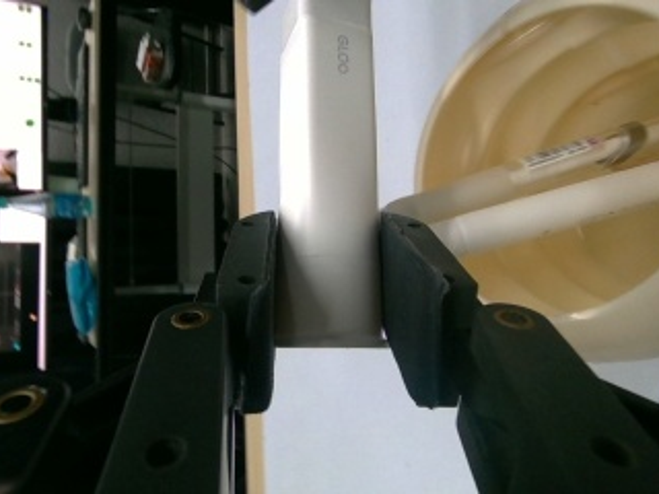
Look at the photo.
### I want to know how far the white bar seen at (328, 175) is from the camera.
0.091 meters.

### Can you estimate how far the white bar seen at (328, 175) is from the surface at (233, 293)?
0.032 meters.

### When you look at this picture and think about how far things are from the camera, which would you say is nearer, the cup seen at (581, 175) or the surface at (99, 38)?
The cup seen at (581, 175).

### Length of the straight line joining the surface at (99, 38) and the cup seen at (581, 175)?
1.250 meters.

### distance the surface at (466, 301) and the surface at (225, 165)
2.032 meters.

